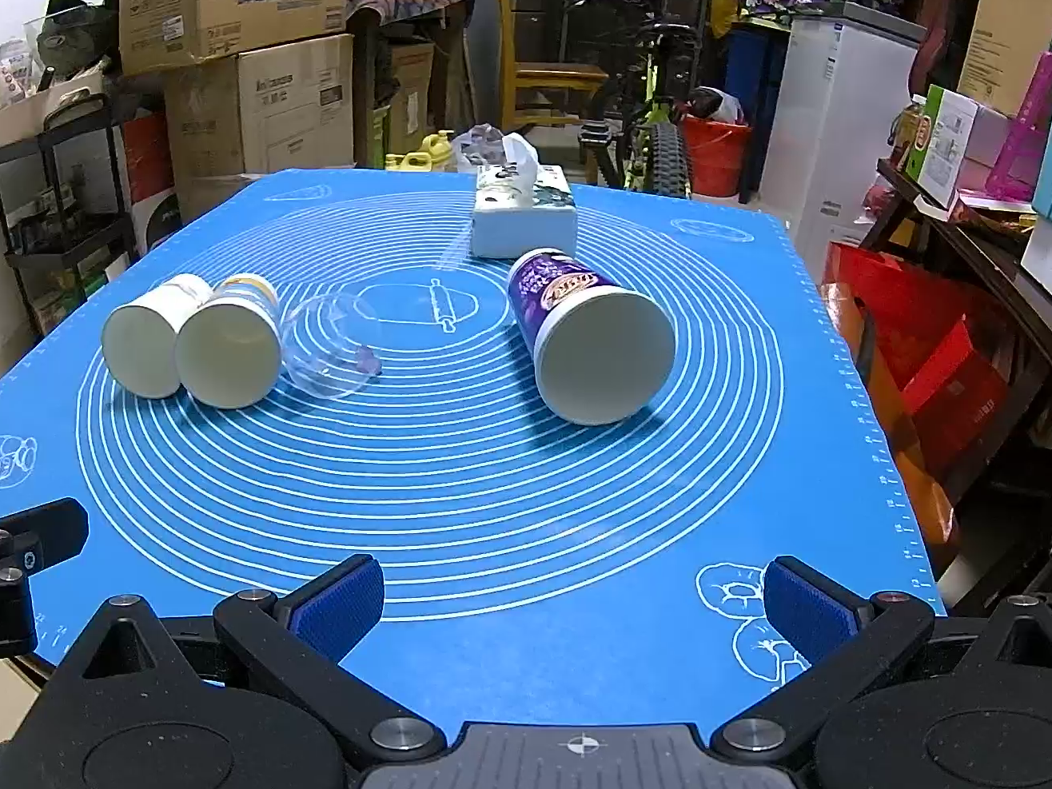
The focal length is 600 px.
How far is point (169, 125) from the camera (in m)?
0.912
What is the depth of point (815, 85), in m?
1.335
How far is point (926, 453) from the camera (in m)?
0.831
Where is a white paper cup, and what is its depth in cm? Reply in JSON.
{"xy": [137, 340], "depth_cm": 29.6}
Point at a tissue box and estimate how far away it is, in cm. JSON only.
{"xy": [511, 228], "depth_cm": 48.4}
